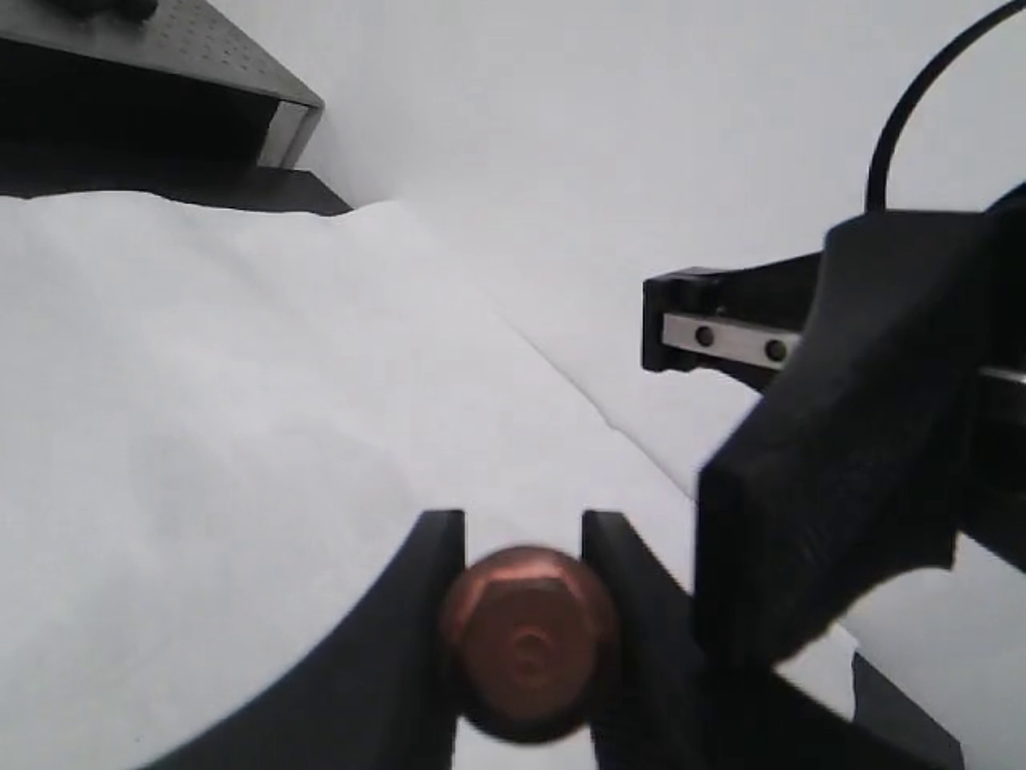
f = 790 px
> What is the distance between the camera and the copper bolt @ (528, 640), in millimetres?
About 89 millimetres
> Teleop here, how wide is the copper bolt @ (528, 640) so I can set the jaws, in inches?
About 0.7 inches
